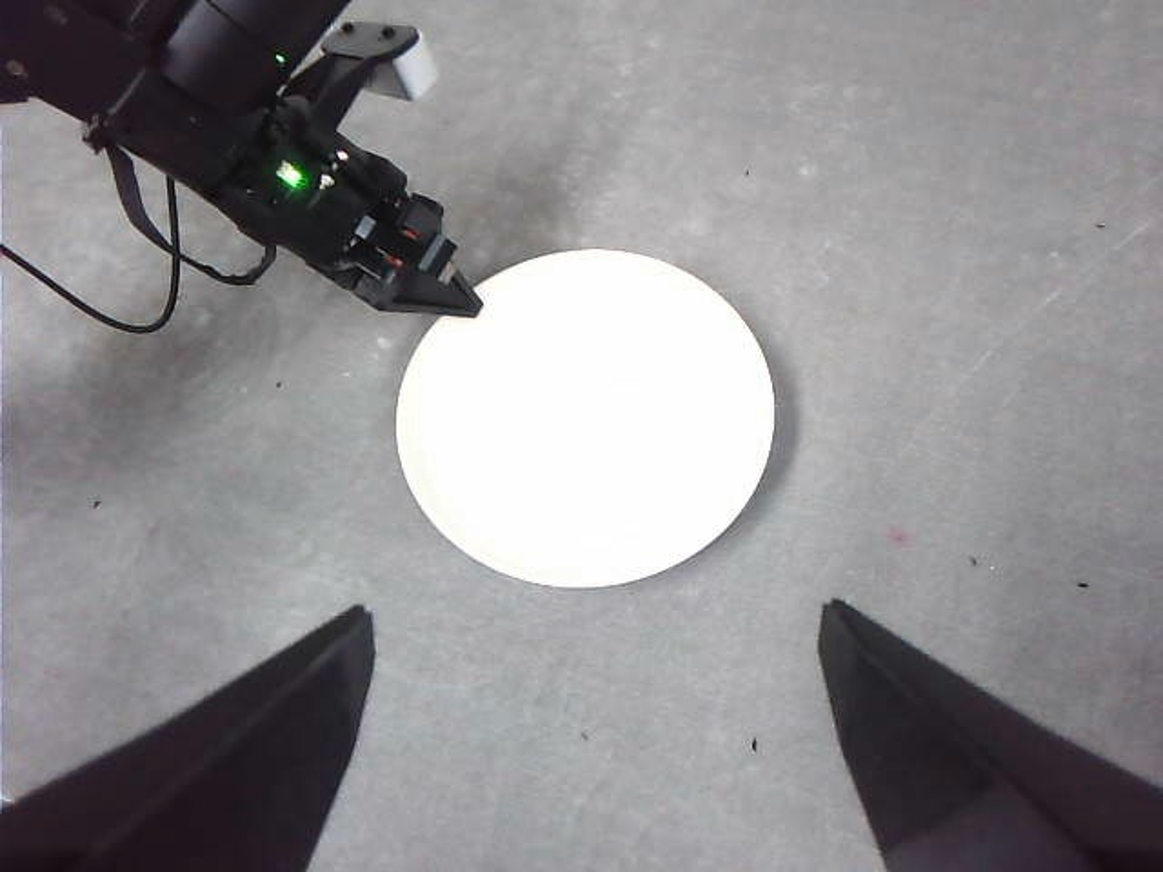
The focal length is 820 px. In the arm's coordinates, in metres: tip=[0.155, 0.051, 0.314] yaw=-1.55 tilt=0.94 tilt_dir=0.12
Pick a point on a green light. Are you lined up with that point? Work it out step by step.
Green light: pixel (293, 177)
Going straight down, the gripper lands at: (679, 844)
Gap right in the picture ≈ -0.158 m
Gap up in the picture ≈ 0.261 m
Picture right, in the arm's axes = (cos(yaw), sin(yaw)) = (cos(-1.55), sin(-1.55)) = (0.021, -1.000)
Picture up, in the arm's axes = (-sin(yaw), cos(yaw)) = (1.000, 0.021)
Move = gap right × picture right + gap up × picture up = -0.158 × (0.021, -1.000) + 0.261 × (1.000, 0.021) = (0.258, 0.163) m
New position = tip + move = (0.155, 0.051) + (0.258, 0.163) = (0.413, 0.214) m
Length of the move = √(0.258² + 0.163²) = 0.305 m
Lined up (within 0.02 m)? 0.305 ≥ 0.02, so no
